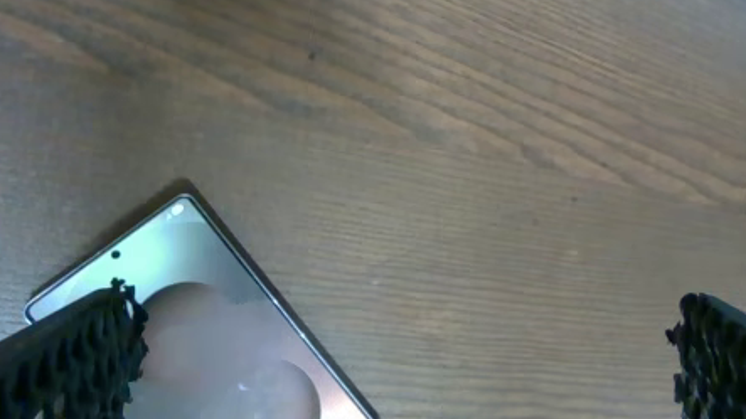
(1) What's the sideways correction so the jaws line up with the phone in inches?
Solution: left 3.2
(2) vertical offset, wrist-cam image, gripper line to the phone
I need it in inches.
Solution: down 5.4
(3) tcp to the phone along the approach axis, how far
I need it in inches. Digits only.
Solution: 4.1
